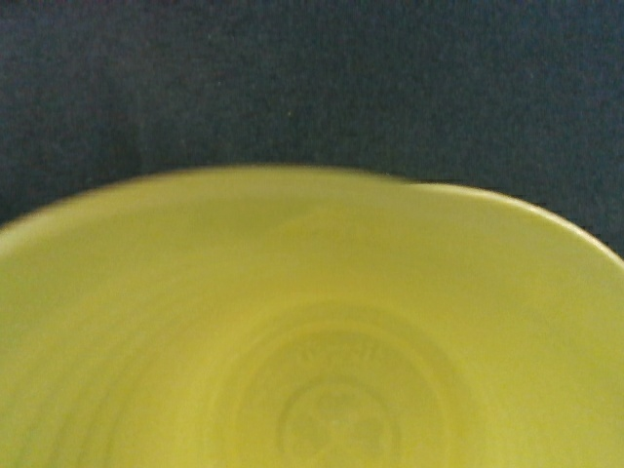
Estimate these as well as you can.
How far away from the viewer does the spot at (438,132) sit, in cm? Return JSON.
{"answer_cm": 16.5}
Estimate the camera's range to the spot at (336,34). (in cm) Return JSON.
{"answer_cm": 16.6}
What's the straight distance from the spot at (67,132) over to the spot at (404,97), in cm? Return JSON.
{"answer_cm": 9.4}
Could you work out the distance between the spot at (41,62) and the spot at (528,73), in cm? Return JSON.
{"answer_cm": 13.5}
